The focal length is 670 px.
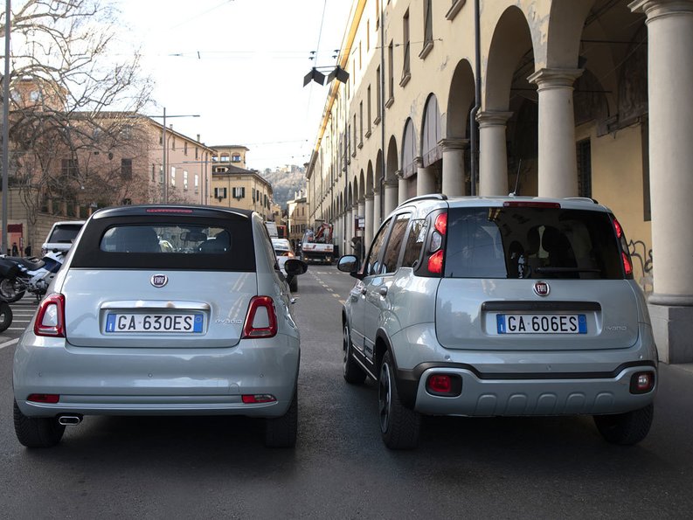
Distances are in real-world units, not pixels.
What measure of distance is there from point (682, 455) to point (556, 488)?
1177mm

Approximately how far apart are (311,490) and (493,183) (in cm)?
1221

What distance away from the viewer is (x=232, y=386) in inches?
153

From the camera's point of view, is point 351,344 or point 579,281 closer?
point 579,281

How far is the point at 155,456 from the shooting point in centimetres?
419

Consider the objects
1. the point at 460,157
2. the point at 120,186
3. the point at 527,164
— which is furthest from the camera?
the point at 120,186

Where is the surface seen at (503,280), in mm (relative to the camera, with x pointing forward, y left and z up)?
(4101, -944, -121)

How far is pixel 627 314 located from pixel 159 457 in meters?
3.01

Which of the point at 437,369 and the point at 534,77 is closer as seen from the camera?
the point at 437,369

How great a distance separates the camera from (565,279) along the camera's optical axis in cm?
416

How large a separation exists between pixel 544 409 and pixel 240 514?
186 cm

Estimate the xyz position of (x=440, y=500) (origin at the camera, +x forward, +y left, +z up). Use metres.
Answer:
(3.52, -0.49, -1.25)

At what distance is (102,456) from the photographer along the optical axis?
4.18m

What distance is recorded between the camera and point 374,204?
36.6 meters

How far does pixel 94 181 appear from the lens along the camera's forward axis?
42.2 meters

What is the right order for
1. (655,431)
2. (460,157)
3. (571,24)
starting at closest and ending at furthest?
(655,431) < (571,24) < (460,157)

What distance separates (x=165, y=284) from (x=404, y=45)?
23343 mm

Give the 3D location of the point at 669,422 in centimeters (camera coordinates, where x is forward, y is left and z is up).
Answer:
(525, -246, -124)

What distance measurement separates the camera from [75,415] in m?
3.96

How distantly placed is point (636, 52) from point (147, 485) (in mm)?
14192

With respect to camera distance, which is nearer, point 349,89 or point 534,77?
point 534,77

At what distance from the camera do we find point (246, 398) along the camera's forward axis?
3.91m

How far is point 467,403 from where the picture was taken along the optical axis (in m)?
3.95
